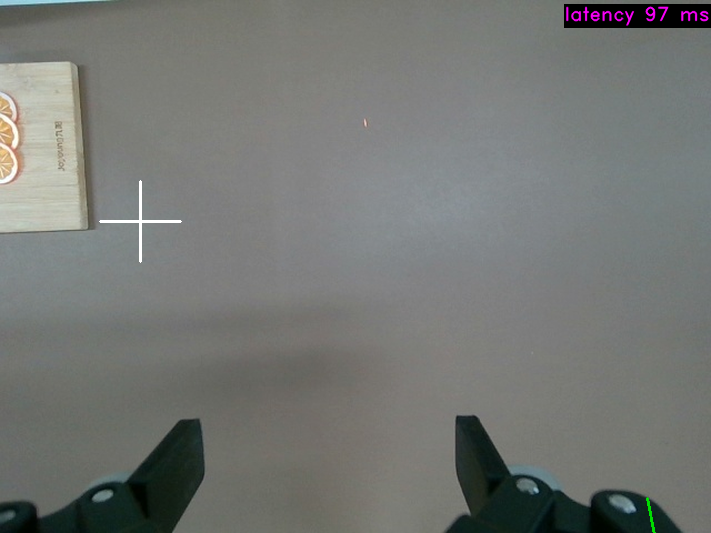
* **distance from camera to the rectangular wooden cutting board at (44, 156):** 24 in
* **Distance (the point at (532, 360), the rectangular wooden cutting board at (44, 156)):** 30 in
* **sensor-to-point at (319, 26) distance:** 24 in
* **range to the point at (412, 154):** 24 in
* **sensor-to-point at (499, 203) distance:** 24 in
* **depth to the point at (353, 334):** 25 in
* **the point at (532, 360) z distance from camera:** 25 in
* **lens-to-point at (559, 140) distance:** 24 in
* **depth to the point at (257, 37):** 24 in
